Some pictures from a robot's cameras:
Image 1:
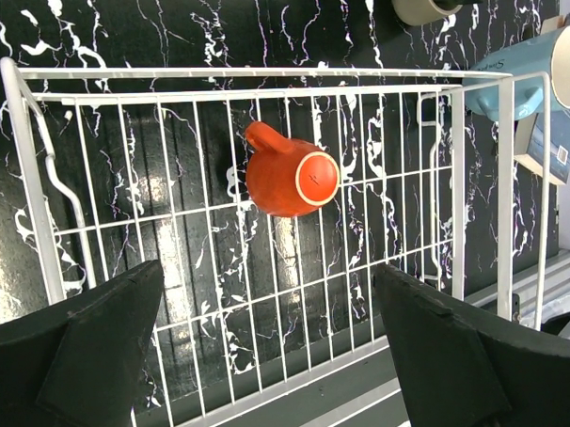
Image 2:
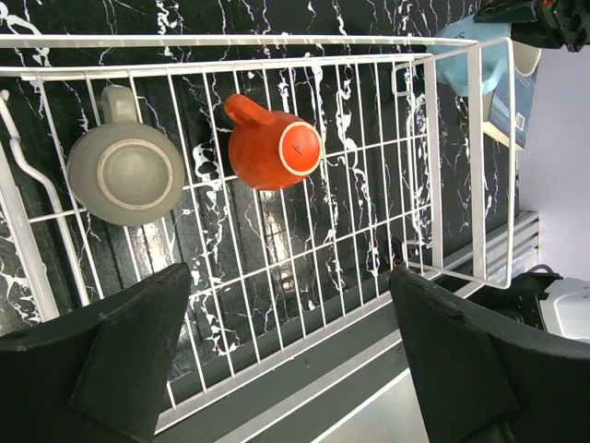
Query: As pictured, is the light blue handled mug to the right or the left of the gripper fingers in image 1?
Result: right
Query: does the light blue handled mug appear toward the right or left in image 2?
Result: right
